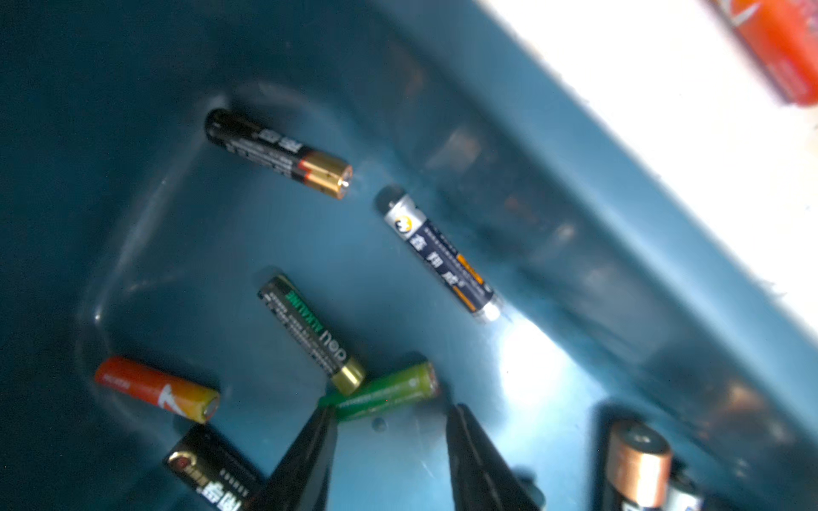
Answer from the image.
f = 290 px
**What length does the black copper-ended battery at x=262, y=146 have?**
5 cm

**What is the distance between the camera and the black copper-ended battery at x=262, y=146?**
9 cm

